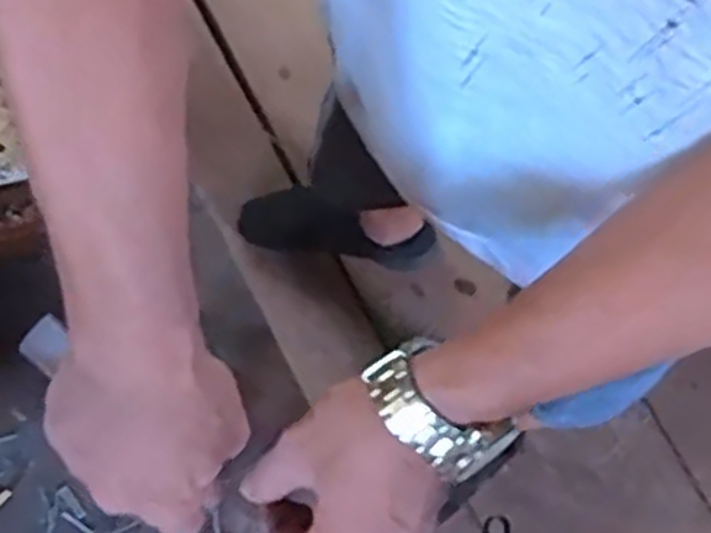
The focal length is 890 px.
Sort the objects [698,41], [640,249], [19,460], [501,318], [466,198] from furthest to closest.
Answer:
[466,198], [19,460], [501,318], [640,249], [698,41]

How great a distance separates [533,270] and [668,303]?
0.25 meters

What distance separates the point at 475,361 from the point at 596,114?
11.5 cm

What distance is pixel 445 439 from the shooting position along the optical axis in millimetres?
403

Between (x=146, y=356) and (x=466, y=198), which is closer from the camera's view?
(x=146, y=356)

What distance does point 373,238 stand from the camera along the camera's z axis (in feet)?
3.98

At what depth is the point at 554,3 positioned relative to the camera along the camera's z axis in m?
0.35

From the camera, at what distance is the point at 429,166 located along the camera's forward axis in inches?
22.21

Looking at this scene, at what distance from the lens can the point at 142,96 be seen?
319 millimetres

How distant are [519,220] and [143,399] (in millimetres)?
254

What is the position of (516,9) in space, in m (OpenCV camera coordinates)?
(0.063, -0.101, 0.367)

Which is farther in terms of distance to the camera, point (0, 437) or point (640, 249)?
point (0, 437)

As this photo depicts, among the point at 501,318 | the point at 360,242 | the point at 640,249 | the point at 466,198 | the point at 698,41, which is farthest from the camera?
the point at 360,242

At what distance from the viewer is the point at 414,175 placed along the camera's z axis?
0.60 metres

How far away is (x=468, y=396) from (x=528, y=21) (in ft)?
0.51

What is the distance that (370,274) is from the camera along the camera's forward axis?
51.21 inches

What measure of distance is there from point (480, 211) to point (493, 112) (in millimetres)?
128

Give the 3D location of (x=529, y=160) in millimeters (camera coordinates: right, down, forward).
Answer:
(87, -53, 463)

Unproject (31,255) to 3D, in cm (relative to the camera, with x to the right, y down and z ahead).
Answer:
(-18.5, -0.6, 50.2)

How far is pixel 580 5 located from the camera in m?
0.34

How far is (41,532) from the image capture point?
0.47m

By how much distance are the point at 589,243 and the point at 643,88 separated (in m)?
0.07

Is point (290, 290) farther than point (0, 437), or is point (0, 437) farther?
point (290, 290)
